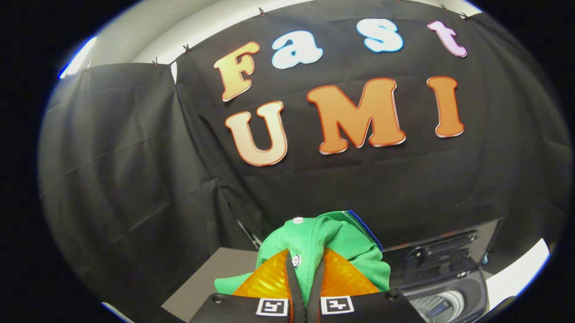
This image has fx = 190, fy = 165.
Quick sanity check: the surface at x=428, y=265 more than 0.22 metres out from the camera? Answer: Yes.
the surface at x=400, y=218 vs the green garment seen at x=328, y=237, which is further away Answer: The more distant is the surface at x=400, y=218.
